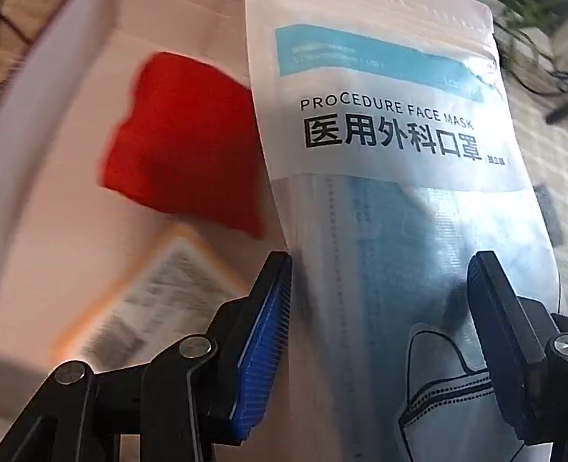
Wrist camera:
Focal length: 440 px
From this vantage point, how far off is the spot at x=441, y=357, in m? About 0.112 meters
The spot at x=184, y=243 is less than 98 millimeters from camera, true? No
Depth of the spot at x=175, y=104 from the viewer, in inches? About 10.3 inches
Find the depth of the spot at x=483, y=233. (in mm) About 131 millimeters
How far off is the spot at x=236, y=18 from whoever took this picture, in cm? About 29.3 centimeters
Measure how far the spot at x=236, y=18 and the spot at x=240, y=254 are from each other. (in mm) About 168 millimeters
